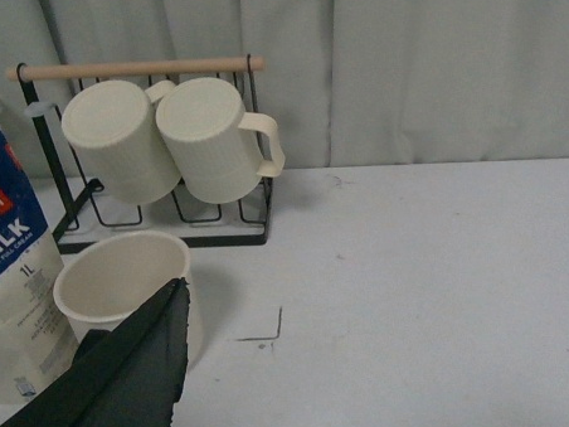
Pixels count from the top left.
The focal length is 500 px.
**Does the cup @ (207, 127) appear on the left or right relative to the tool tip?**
left

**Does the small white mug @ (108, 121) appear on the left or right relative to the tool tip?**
left

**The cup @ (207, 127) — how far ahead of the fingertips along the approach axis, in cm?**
30.1

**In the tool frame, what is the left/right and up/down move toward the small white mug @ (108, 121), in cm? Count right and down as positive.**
(-19.6, 10.6)

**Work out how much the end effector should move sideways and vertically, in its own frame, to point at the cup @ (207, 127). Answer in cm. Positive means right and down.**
(-11.2, 11.0)

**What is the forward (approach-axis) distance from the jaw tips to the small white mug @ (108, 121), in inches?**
12.1

